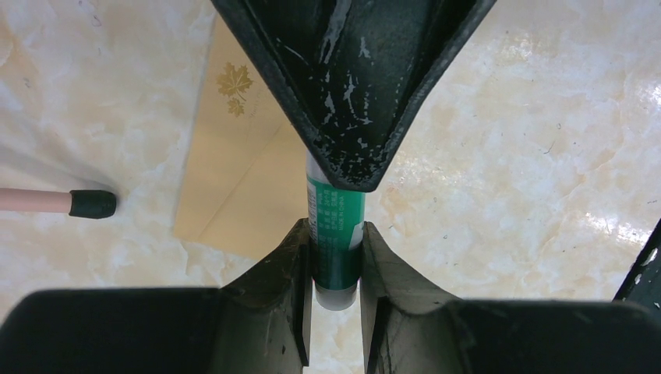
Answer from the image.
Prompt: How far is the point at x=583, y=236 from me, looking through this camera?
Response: Roughly 0.233 meters.

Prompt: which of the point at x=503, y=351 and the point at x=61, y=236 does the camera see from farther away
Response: The point at x=61, y=236.

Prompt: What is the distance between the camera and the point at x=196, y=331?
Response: Roughly 0.035 meters.

